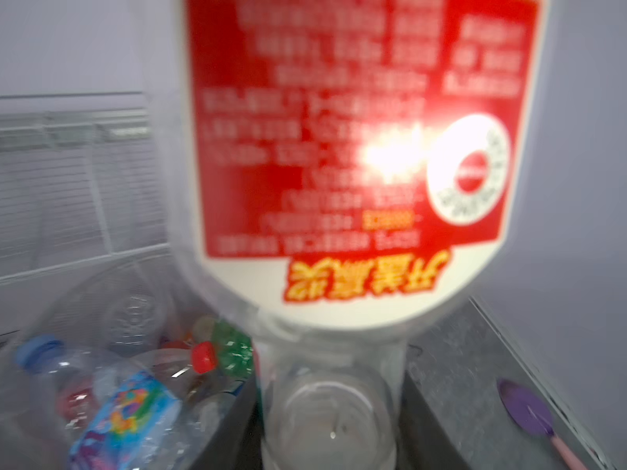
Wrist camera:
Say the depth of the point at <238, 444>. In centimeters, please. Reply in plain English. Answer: The point at <238, 444> has a depth from the camera of 6.3 centimetres.
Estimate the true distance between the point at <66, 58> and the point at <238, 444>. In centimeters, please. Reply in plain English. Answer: The segment joining the point at <66, 58> and the point at <238, 444> has a length of 43.8 centimetres.
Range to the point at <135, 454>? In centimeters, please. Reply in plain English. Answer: In this image, the depth of the point at <135, 454> is roughly 23.6 centimetres.
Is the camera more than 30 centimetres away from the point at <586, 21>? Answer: Yes
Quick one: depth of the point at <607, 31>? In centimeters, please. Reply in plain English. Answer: Measured from the camera, the point at <607, 31> is 42.4 centimetres away.
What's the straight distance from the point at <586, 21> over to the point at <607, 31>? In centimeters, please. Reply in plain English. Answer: distance from the point at <586, 21> to the point at <607, 31> is roughly 4.0 centimetres
